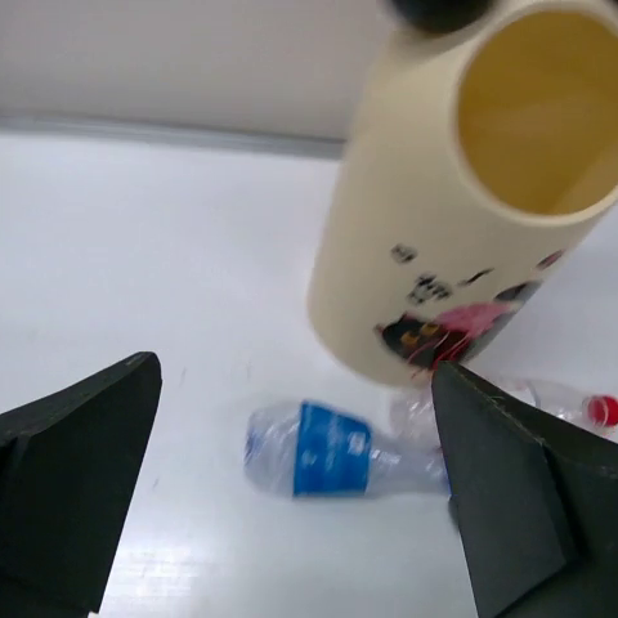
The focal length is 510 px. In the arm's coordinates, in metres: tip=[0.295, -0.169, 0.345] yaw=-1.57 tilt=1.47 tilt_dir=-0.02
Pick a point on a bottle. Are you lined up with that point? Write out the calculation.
Bottle: pixel (307, 449)
Where the gripper would land if lowered straight down: (245, 548)
Error right in the image ≈ 0.043 m
Error up in the image ≈ 0.069 m
Image right, in the arm's axes = (cos(yaw), sin(yaw)) = (cos(-1.57), sin(-1.57)) = (0.001, -1.000)
Image up, in the arm's axes = (-sin(yaw), cos(yaw)) = (1.000, 0.001)
Move = error right × image right + error up × image up = 0.043 × (0.001, -1.000) + 0.069 × (1.000, 0.001) = (0.069, -0.043) m
Goal = tip + move = (0.295, -0.169) + (0.069, -0.043) = (0.364, -0.212) m
Length of the move = √(0.069² + (-0.043)²) = 0.081 m
Lined up (within 0.02 m)? 0.081 ≥ 0.02, so no
